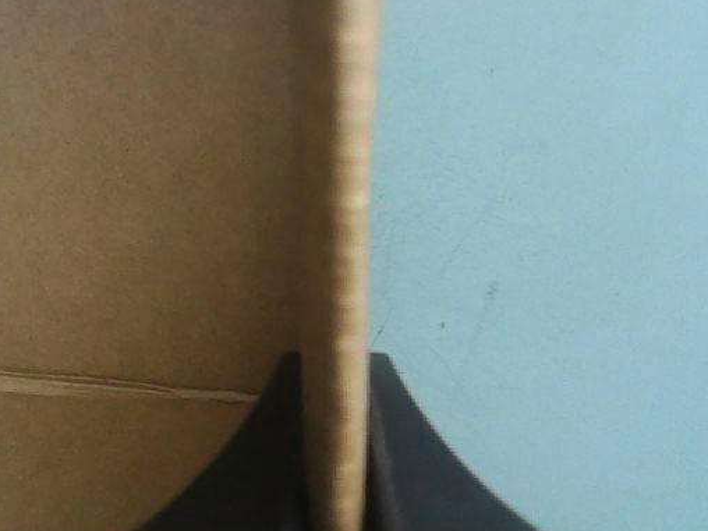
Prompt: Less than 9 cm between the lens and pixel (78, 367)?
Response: No.

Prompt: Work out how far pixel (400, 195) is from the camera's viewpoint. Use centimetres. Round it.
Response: About 43 cm.

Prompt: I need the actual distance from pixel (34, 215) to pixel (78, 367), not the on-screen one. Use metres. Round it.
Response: About 0.05 m.

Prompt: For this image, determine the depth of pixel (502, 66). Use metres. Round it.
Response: About 0.45 m.

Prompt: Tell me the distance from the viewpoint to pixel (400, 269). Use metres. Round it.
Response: About 0.42 m.

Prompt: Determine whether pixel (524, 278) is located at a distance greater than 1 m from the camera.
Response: No.

